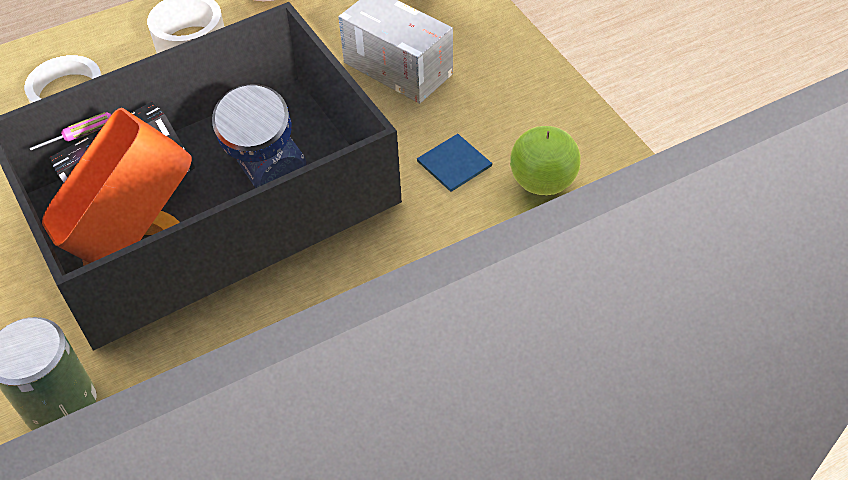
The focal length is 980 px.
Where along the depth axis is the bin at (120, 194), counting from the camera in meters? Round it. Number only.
0.99

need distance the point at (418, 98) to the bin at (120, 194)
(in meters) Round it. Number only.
0.42

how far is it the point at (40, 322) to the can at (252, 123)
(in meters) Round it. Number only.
0.31

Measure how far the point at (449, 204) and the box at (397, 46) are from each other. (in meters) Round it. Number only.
0.21

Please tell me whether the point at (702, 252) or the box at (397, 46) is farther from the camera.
box at (397, 46)

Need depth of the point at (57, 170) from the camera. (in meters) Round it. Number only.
1.08

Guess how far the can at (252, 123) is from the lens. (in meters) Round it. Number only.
1.09

